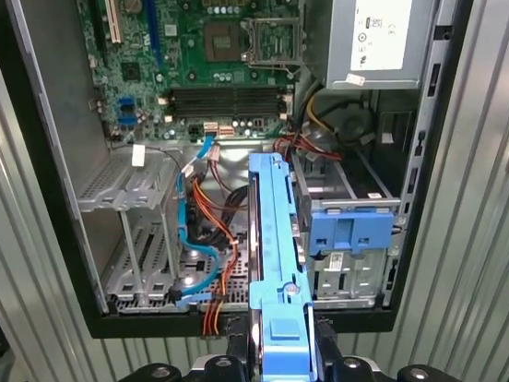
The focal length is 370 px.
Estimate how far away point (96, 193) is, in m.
0.39
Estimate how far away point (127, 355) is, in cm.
70.8
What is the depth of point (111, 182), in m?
0.41
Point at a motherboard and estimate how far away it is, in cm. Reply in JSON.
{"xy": [195, 48], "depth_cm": 42.1}
